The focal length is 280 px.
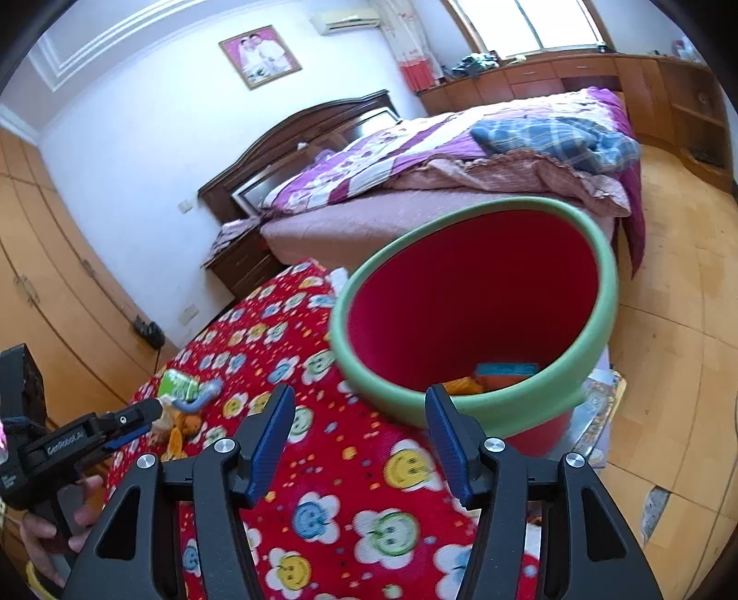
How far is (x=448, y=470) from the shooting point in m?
0.078

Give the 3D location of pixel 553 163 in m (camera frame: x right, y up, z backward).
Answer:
(0.340, 0.271, -0.370)

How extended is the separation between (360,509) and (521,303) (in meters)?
0.283

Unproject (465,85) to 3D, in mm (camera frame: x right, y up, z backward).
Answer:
(1049, 2364, -2070)

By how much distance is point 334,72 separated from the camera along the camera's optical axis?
1999 mm

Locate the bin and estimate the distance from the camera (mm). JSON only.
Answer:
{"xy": [477, 300], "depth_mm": 337}

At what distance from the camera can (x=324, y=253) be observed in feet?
3.780

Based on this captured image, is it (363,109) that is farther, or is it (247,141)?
(363,109)

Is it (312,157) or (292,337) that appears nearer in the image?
(292,337)

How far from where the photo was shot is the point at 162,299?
70.03 inches

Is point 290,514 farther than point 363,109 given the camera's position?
No

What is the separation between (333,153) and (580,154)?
2.141 meters

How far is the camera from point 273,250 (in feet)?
5.867

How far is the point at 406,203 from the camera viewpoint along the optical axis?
78.0 cm

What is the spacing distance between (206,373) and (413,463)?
0.355 m

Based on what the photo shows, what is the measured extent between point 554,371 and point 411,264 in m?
0.219

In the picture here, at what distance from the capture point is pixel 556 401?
12.7cm

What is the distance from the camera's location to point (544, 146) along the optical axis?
0.379 metres
